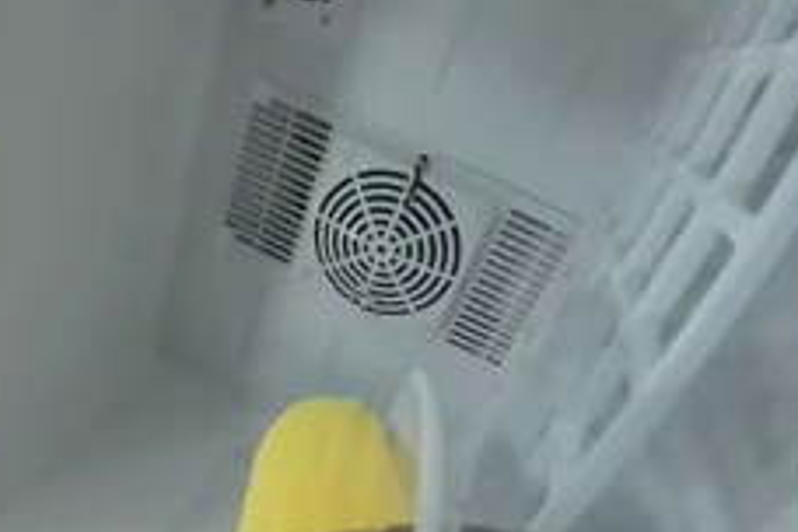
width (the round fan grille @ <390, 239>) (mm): 82
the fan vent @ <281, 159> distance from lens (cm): 27.5
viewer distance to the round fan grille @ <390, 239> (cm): 27.4
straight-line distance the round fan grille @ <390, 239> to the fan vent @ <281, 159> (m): 0.074
